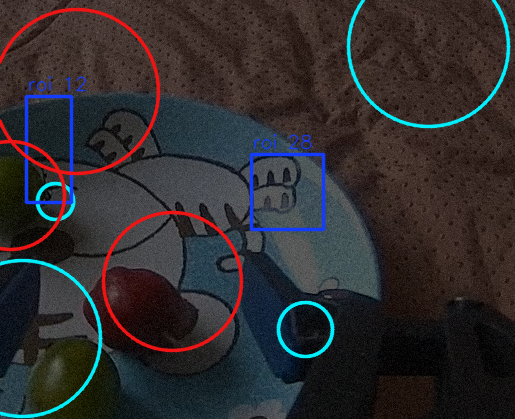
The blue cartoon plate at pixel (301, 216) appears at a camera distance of 9.4 in.
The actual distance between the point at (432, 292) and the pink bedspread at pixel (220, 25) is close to 8.2 in.
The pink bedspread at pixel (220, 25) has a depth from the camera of 13.6 in.
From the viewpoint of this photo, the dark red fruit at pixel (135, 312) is 7.1 in away.
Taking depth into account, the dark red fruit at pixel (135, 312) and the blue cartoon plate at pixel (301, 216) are 3.3 in apart.
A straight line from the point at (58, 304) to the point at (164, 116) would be 4.0 in long.
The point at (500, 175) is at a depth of 10.9 in.
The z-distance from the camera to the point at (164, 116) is 10.6 in.
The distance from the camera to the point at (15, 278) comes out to 4.4 in.
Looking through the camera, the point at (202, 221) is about 9.9 in away.
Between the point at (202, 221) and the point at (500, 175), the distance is 5.8 in.
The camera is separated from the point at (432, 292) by 8.9 in.
